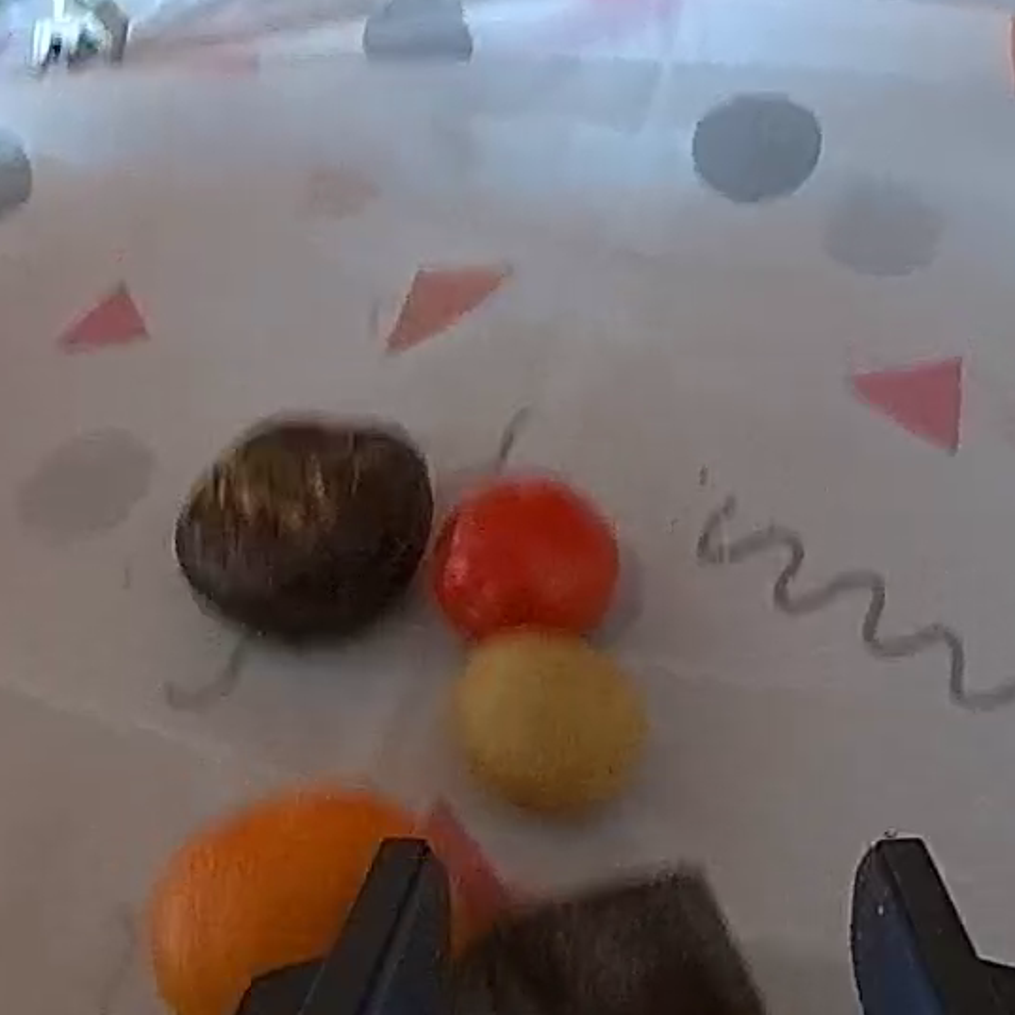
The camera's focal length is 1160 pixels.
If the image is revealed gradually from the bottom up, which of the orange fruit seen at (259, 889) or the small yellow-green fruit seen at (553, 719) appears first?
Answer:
The orange fruit
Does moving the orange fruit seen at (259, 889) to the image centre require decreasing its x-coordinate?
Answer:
No
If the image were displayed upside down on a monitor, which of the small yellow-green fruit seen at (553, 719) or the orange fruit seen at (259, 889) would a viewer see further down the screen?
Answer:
The small yellow-green fruit
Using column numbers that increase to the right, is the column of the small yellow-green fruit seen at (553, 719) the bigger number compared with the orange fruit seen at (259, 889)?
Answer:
Yes
